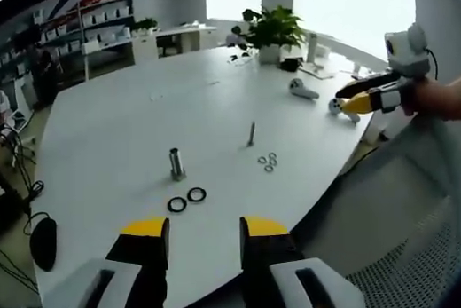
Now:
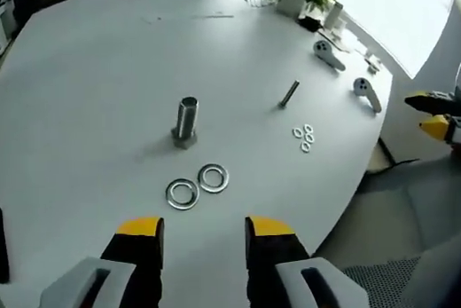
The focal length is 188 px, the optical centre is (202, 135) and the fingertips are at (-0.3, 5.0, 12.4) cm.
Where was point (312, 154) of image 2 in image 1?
[276, 172]
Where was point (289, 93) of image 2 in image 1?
[251, 134]
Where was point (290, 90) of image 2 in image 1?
[251, 131]
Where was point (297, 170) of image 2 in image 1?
[261, 185]
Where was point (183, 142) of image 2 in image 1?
[177, 177]
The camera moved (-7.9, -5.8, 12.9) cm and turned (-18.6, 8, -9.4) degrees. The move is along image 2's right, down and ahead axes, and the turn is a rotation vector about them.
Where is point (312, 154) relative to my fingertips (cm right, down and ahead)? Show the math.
In image 1: (276, 172)
Lens distortion: too large to triangulate
Depth by eye ≈ 26.2 cm
Right of the camera ≈ 17.4 cm
Down from the camera ≈ 2.9 cm
Offset = (right, down, depth) − fingertips = (17.4, 2.9, 26.2) − (-0.3, 5.0, 12.4) = (17.7, -2.1, 13.8) cm
Between the fingers? no
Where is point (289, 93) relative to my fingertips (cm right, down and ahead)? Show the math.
In image 1: (251, 134)
Lens distortion: too large to triangulate
Depth by eye ≈ 28.0 cm
Right of the camera ≈ 14.2 cm
Down from the camera ≈ -6.9 cm
Offset = (right, down, depth) − fingertips = (14.2, -6.9, 28.0) − (-0.3, 5.0, 12.4) = (14.5, -11.9, 15.6) cm
Between the fingers? no
